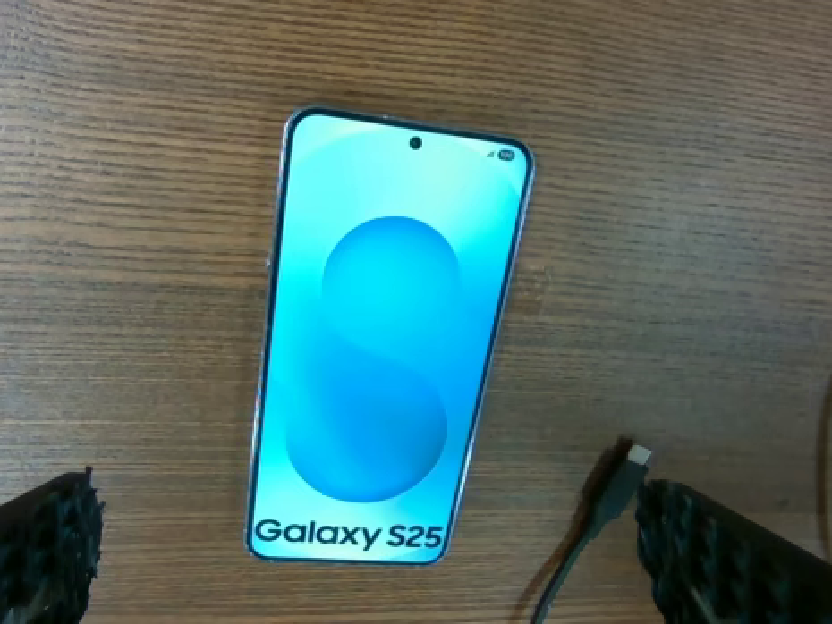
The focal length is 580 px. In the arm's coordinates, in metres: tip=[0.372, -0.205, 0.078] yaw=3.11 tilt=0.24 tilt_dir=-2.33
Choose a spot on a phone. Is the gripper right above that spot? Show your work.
Phone: pixel (389, 347)
Where the gripper would land: (334, 341)
Offset right in the picture ~ 0.017 m
Offset up in the picture ~ -0.002 m
Picture right, in the arm's axes = (cos(yaw), sin(yaw)) = (cos(3.11), sin(3.11)) = (-1.000, 0.032)
Picture up, in the arm's axes = (-sin(yaw), cos(yaw)) = (-0.032, -1.000)
Move = offset right * picture right + offset up * picture up = 0.017 * (-1.000, 0.032) + (-0.002) * (-0.032, -1.000) = (-0.017, 0.003) m
New position = tip + move = (0.372, -0.205) + (-0.017, 0.003) = (0.355, -0.202) m
Distance to move = sqrt((-0.017)**2 + 0.003**2) = 0.017 m
Lined up (within 0.02 m)? 0.017 < 0.02, so yes
